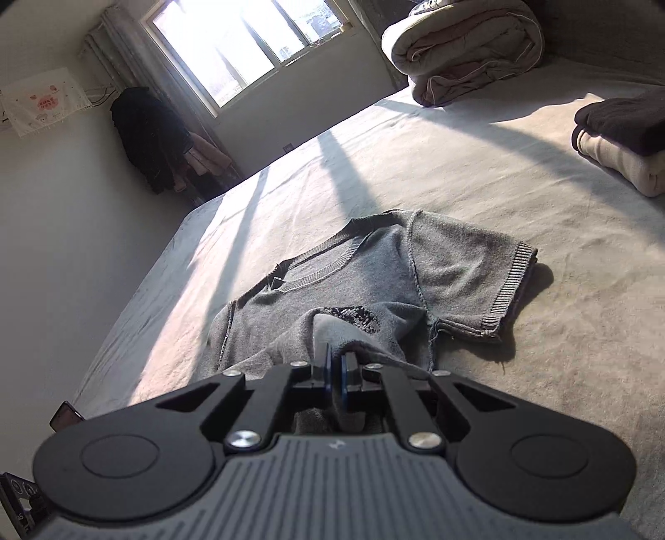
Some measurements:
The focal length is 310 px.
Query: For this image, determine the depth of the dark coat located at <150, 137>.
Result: approximately 196.2 cm
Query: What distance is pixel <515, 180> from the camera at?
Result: approximately 35.4 cm
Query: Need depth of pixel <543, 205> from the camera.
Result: approximately 29.6 cm
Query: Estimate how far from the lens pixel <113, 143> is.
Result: approximately 189.8 cm
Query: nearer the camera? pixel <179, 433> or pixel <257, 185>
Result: pixel <179, 433>
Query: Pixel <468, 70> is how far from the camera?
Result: approximately 68.3 cm
